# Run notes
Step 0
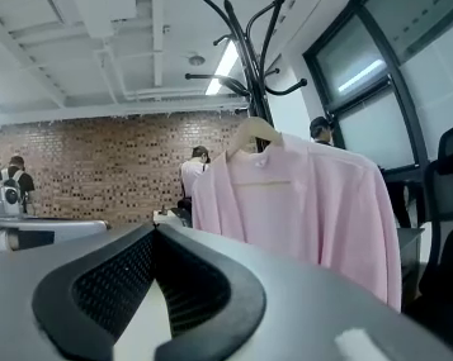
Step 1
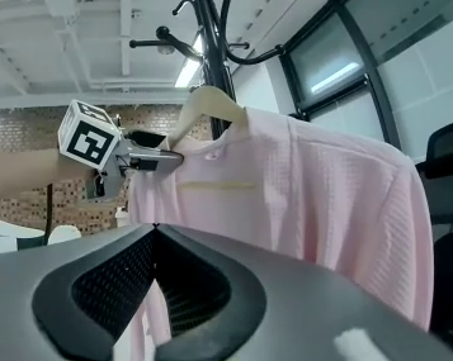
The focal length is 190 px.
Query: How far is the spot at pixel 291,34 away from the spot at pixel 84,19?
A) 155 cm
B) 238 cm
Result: B
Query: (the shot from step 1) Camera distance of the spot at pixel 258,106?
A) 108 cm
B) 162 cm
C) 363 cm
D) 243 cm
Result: D
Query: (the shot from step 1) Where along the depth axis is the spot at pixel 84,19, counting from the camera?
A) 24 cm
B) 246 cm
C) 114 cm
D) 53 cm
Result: C
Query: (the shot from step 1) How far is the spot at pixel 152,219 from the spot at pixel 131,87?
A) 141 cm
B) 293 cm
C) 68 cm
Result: B
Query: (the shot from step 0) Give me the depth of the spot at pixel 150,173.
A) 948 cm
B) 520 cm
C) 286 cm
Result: C
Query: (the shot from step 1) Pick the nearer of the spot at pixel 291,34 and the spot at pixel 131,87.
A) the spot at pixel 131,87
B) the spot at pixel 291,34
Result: B
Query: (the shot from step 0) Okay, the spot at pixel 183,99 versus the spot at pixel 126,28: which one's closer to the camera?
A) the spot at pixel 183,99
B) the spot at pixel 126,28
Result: B
